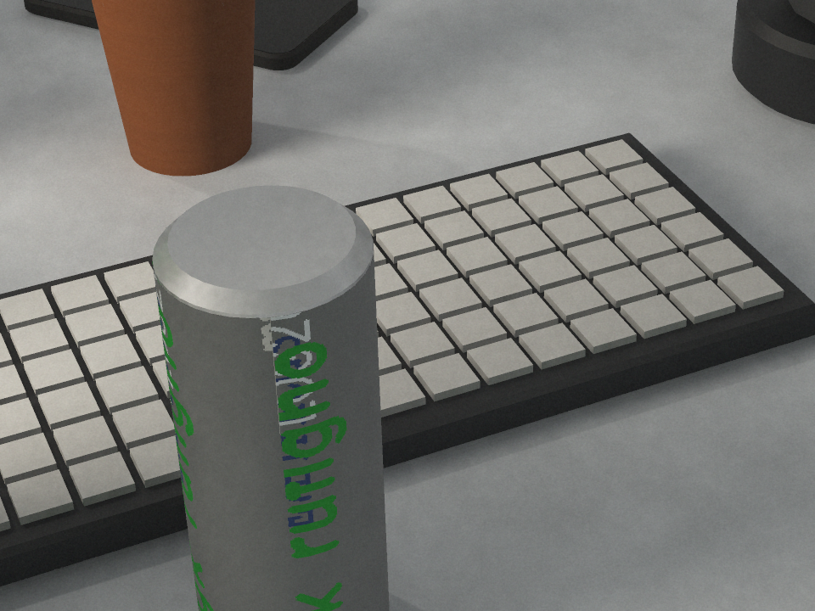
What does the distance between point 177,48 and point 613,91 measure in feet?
0.634

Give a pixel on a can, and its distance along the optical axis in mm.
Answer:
(276, 400), 419 mm

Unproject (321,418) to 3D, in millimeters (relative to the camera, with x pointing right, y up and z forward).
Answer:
(-21, -27, 426)

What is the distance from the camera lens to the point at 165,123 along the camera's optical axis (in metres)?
0.684

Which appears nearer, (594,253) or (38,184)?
(594,253)

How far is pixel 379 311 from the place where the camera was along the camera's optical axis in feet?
1.953

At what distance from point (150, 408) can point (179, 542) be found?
0.048 meters

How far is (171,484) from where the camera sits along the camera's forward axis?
0.532m

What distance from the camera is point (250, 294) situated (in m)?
0.405

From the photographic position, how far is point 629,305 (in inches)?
23.41

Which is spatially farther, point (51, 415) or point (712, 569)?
point (51, 415)

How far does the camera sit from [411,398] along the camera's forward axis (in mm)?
557

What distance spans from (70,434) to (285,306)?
16.6cm

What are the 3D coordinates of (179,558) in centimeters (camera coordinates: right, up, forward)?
(-6.8, -7.5, 52.6)

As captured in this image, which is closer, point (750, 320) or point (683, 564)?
point (683, 564)

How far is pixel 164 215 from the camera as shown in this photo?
678mm

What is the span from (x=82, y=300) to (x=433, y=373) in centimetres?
12.7

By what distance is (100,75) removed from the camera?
770 millimetres
